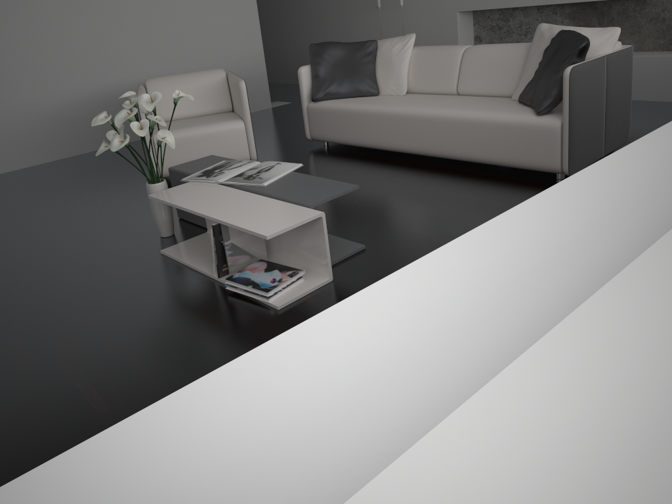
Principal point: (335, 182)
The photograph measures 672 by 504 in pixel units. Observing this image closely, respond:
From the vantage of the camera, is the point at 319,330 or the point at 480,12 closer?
the point at 319,330

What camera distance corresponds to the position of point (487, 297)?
485 millimetres

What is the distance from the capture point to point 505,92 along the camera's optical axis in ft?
13.0

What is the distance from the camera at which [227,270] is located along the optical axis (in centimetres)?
257

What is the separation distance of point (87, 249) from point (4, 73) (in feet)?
9.09

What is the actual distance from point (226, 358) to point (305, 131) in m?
2.95

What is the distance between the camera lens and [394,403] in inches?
14.6

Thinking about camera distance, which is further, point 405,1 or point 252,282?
point 405,1

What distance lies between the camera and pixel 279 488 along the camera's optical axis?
32 cm

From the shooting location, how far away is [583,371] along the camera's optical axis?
0.29m

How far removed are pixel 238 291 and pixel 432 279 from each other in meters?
1.97

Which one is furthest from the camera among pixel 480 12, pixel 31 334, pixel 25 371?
pixel 480 12

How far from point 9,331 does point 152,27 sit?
4.12 m

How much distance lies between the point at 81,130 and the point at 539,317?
5.71m

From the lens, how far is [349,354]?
1.41ft

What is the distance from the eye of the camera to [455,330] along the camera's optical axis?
44cm

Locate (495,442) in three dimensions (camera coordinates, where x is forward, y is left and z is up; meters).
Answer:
(0.25, -0.07, -0.11)

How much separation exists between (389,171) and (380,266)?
56.2 inches

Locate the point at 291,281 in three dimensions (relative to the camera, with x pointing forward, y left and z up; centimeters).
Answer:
(241, 18, -41)

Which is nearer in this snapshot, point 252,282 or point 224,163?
point 252,282

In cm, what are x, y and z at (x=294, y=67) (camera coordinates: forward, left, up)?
(866, 62, 173)

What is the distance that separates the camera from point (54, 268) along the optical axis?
292 centimetres

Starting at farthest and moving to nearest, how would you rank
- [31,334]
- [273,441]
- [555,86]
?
[555,86]
[31,334]
[273,441]
